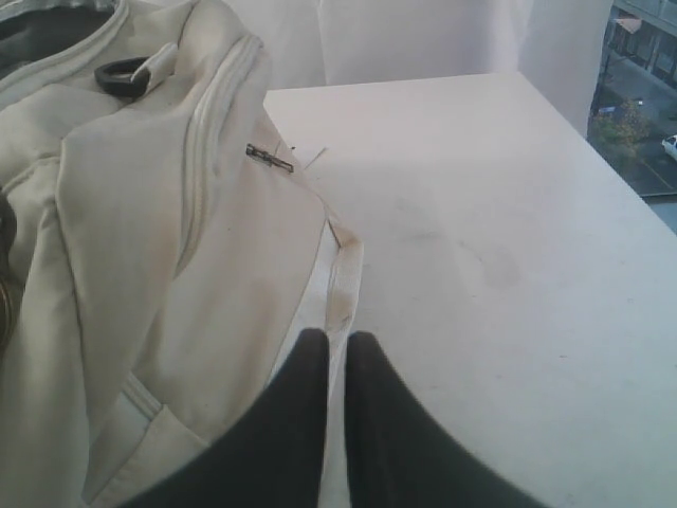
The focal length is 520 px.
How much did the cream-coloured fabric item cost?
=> The photo can't tell me that.
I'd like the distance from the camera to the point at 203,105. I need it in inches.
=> 8.5 inches
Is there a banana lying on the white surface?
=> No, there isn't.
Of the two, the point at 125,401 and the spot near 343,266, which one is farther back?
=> The spot near 343,266
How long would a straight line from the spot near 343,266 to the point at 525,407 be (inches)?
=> 5.3 inches
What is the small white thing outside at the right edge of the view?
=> A car.
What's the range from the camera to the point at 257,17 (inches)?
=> 26.4 inches
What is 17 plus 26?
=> 43.
